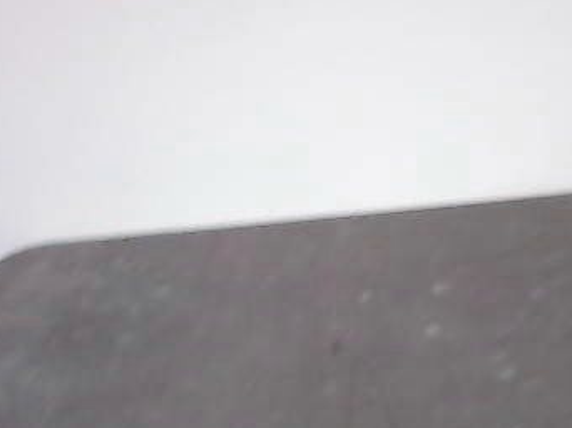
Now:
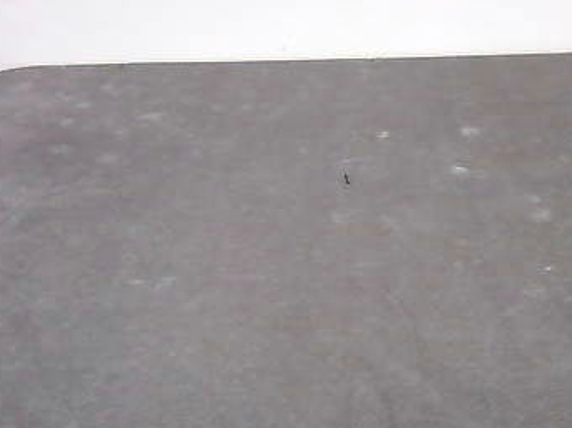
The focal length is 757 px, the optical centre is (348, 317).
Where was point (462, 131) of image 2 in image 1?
[433, 289]
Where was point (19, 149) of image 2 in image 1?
[43, 335]
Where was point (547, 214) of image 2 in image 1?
[510, 374]
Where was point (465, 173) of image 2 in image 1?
[437, 334]
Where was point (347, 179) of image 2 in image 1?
[333, 348]
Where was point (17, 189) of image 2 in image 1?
[46, 378]
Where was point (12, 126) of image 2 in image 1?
[35, 310]
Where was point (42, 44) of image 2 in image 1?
[55, 224]
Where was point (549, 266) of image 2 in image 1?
out of view
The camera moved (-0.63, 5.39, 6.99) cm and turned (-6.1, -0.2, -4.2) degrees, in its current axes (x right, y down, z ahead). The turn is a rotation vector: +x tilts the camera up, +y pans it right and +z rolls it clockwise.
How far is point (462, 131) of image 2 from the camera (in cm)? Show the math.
Match in image 1: (433, 289)
Lens distortion: small
Corrected for the turn = (433, 289) rotated by (6.1, 0.2, 4.2) degrees = (441, 214)
Shift in y = 214 - 131 = 83 px
Pixels from centre = 214 - 317 = -103 px
Depth = (focal length * move down - pixels from centre * move ahead) / shift = (757 * 5.39 - (-103) * 6.99) / 83 = (4080.23 - (-719.97)) / 83 = 4800.2 / 83 = 57.8 cm
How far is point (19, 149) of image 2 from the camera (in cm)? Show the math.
Match in image 1: (43, 335)
Lens distortion: small
Corrected for the turn = (43, 335) rotated by (6.1, 0.2, 4.2) degrees = (47, 232)
Shift in y = 232 - 149 = 83 px
Pixels from centre = 232 - 317 = -85 px
Depth = (focal length * move down - pixels from centre * move ahead) / shift = (757 * 5.39 - (-85) * 6.99) / 83 = (4080.23 - (-594.15)) / 83 = 4674.38 / 83 = 56.3 cm
